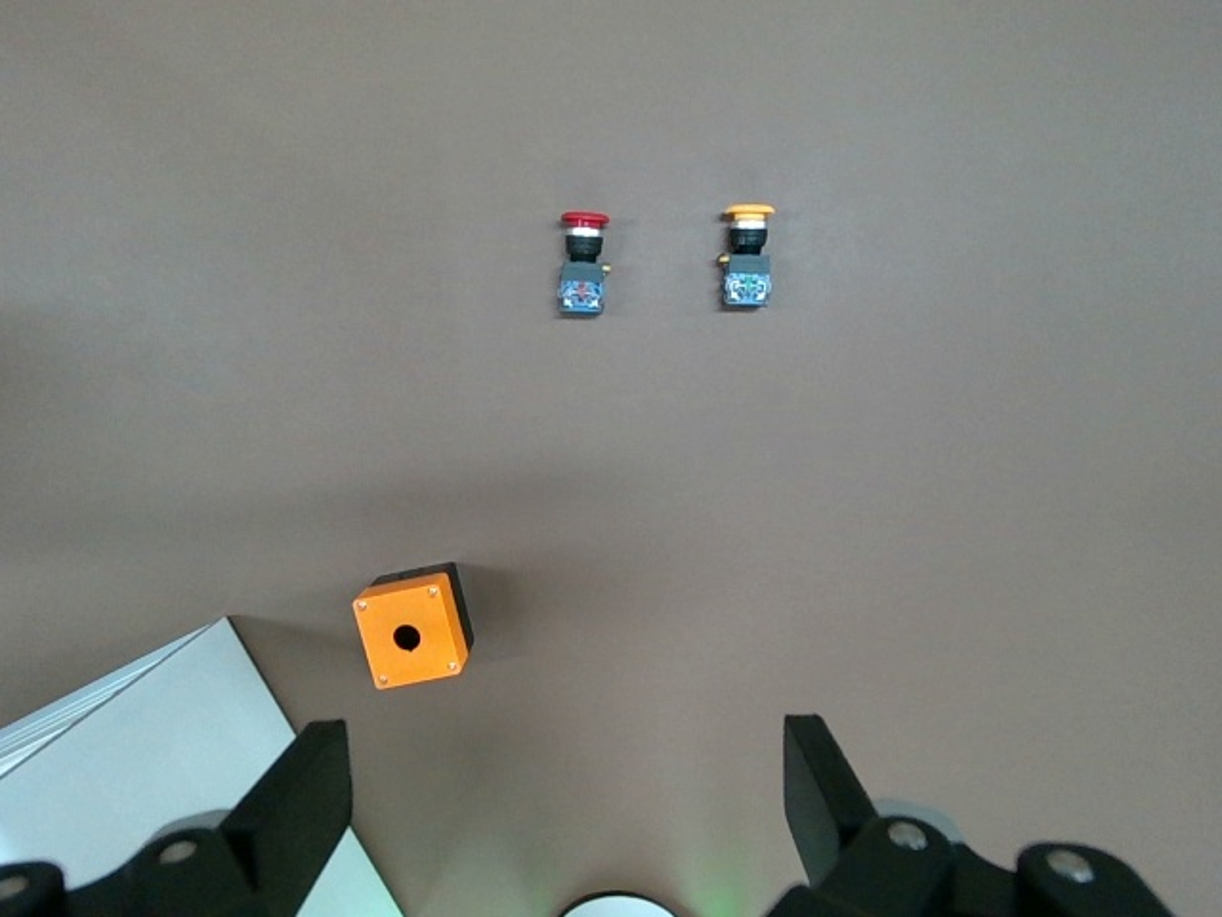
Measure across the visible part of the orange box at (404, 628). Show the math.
Real size ≈ 8.6 cm
Endpoints: (361, 639), (466, 614)
Apparent size = √((466 - 361)² + (639 - 614)²) = 108 px
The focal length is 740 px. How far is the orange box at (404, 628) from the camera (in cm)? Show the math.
Distance = focal length × real size / apparent size = 740 × 8.6 / 108 = 58.9 cm
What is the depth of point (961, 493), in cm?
63.2
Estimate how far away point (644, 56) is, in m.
0.575
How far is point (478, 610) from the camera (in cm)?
65.1
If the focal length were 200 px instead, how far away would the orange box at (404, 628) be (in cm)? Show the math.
Distance = focal length × real size / apparent size = 200 × 8.6 / 108 = 15.9 cm
